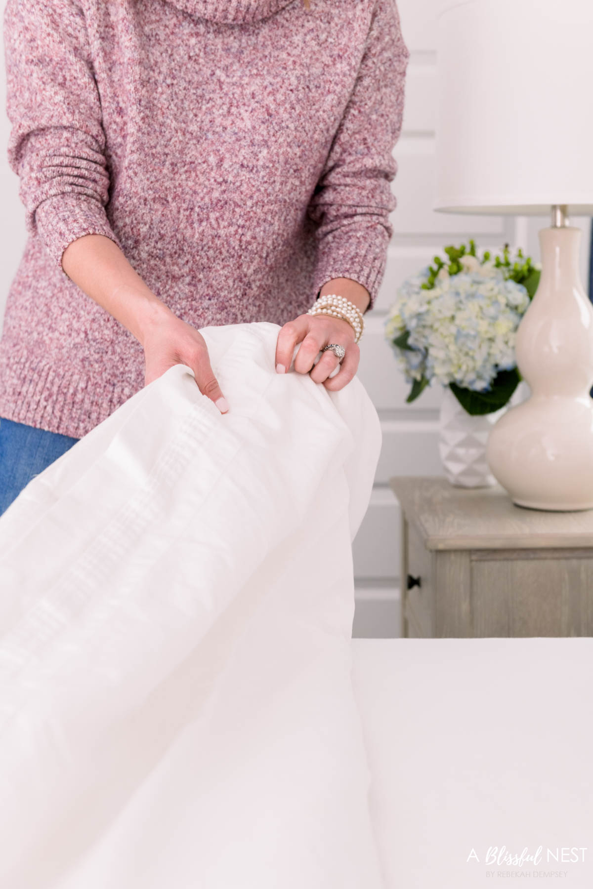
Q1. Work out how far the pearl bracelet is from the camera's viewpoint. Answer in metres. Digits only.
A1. 1.66

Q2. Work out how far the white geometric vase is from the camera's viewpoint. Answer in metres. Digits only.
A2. 2.22

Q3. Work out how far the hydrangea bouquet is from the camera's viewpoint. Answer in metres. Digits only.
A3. 2.09

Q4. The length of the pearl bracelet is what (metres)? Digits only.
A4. 0.07

